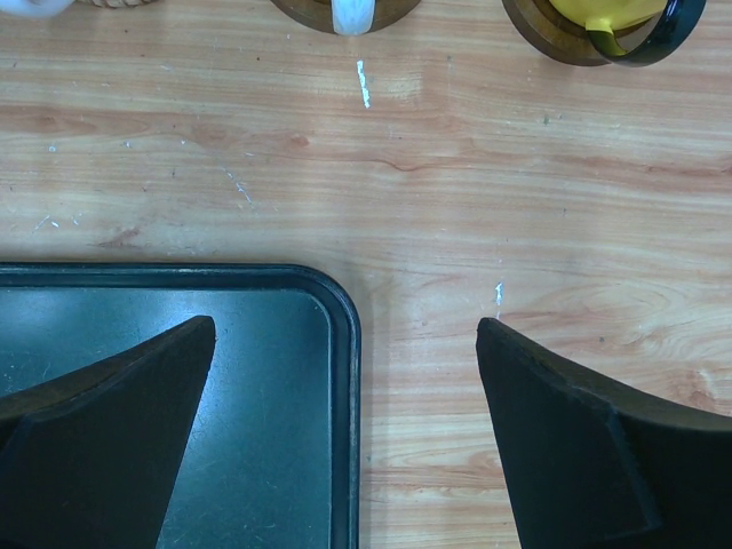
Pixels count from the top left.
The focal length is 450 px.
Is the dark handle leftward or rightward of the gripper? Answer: right
